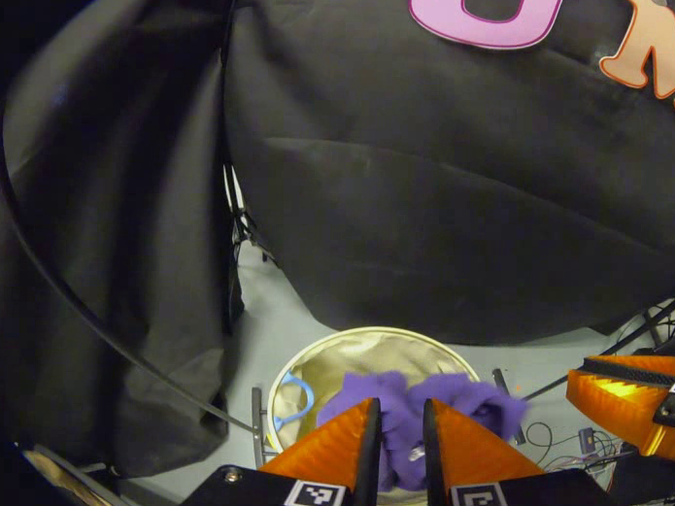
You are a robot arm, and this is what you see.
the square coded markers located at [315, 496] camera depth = 2.4 inches
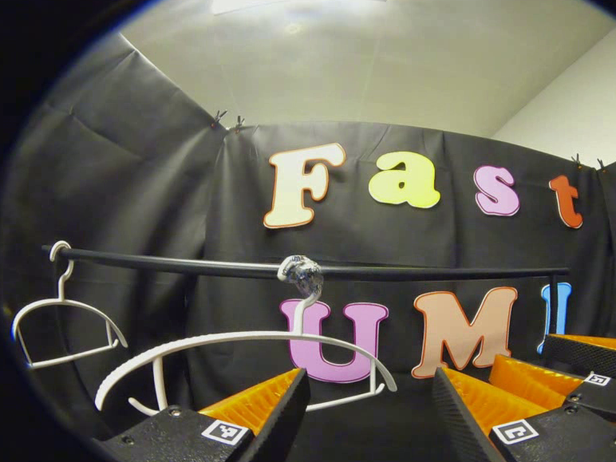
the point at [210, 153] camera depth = 39.4 inches
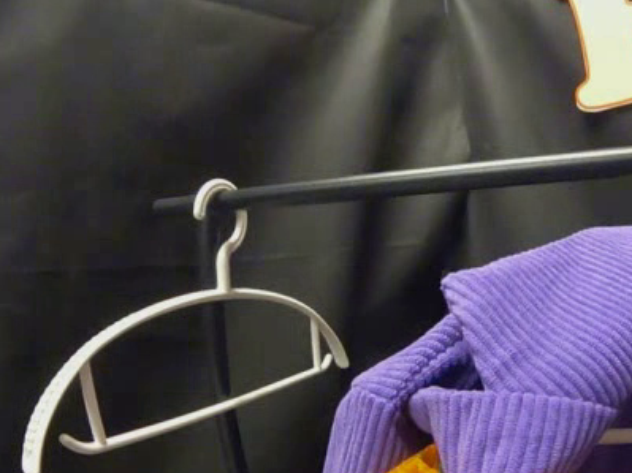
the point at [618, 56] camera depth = 26.5 inches
